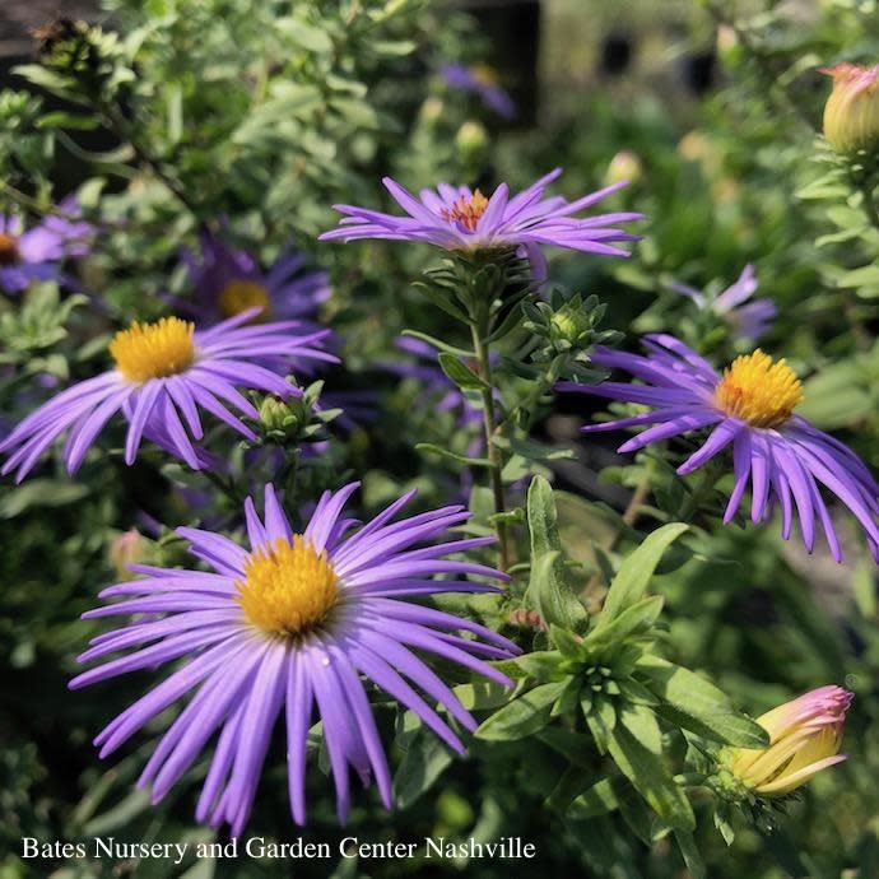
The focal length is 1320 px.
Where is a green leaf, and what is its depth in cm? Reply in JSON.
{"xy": [549, 563], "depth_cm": 11.5}
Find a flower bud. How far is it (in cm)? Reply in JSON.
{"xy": [791, 744], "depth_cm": 11.8}
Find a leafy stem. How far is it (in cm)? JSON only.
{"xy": [491, 428], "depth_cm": 13.4}
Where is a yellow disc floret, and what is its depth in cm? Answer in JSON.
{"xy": [288, 587], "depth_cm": 11.7}
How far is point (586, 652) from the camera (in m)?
0.12
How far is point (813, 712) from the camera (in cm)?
11.8
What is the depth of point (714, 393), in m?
0.14
